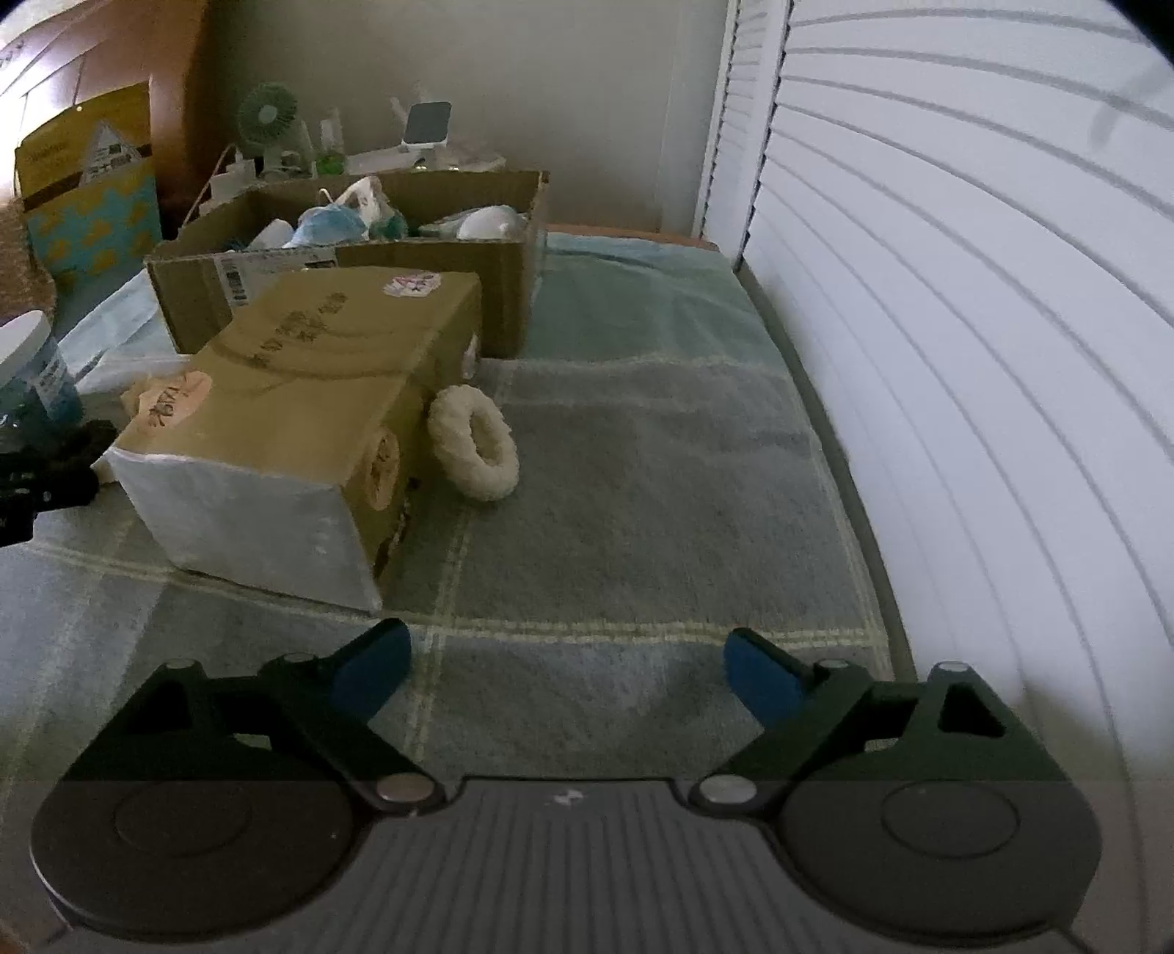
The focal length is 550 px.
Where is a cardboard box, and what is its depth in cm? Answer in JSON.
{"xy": [271, 465], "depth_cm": 12.6}
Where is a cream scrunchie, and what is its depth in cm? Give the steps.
Position in the image: (475, 448)
Opposite edges: (444, 389), (502, 497)
Span in pixels = √((502 − 444)² + (497 − 389)²) = 123 px
Actual span ≈ 4.3 cm
Depth = focal length × actual span ÷ span in pixels = 550 × 4.3 ÷ 123 = 19.2 cm
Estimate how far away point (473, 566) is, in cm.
17.8
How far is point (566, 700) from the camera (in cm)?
14.9
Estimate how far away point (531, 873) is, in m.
0.040
